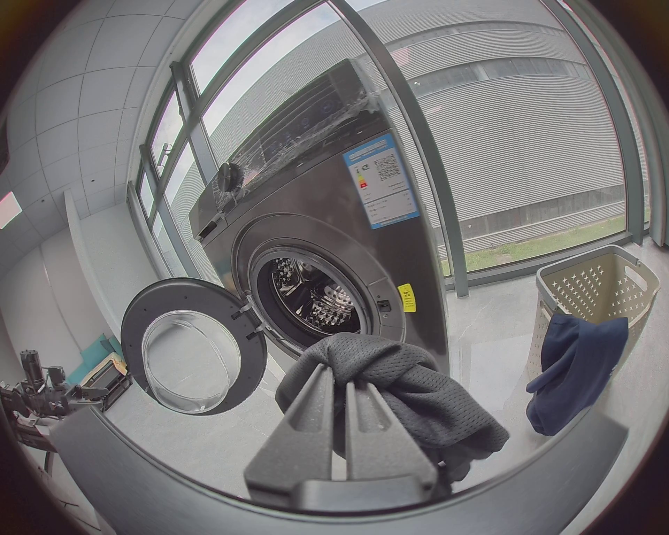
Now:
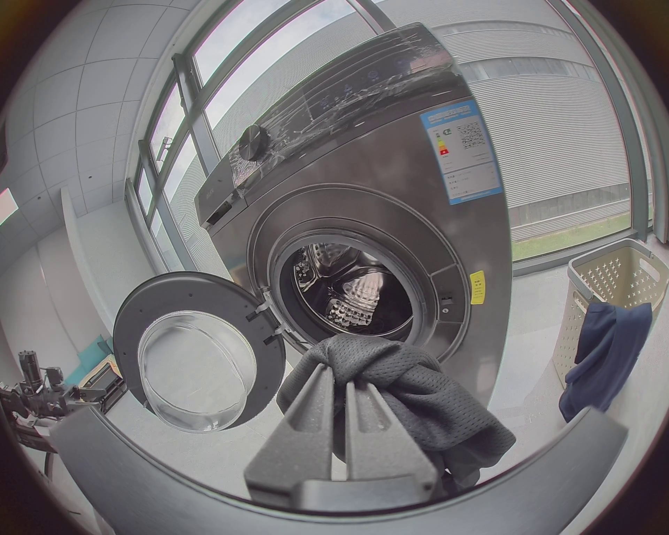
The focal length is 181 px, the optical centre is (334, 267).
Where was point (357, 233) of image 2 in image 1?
[307, 251]
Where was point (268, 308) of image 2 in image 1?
[250, 309]
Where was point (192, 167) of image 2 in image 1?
[191, 173]
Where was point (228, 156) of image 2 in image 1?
[211, 184]
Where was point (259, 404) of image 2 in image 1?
[243, 392]
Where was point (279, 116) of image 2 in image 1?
[244, 156]
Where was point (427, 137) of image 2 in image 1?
[349, 173]
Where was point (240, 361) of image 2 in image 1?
[226, 354]
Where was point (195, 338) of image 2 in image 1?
[190, 333]
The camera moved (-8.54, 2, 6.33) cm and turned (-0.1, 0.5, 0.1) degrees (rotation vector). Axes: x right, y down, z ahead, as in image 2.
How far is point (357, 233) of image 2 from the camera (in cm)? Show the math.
Same point in image 1: (307, 251)
Lens distortion: small
Corrected for the turn = (307, 251) rotated by (0.1, -0.5, -0.1) degrees = (305, 251)
Parallax in x = 305 - 357 = -52 px
Pixels from centre = 305 - 334 = -29 px
Depth = (focal length * move right - pixels from centre * move ahead) / parallax = (181 * (-8.54) - (-29) * 6.33) / (-52) = (-1545.74 - (-183.57)) / (-52) = -1362.17 / (-52) = 26.2 cm
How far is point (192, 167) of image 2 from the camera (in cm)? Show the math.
Same point in image 1: (191, 173)
Lens distortion: too large to triangulate
Depth by eye ≈ 135.3 cm
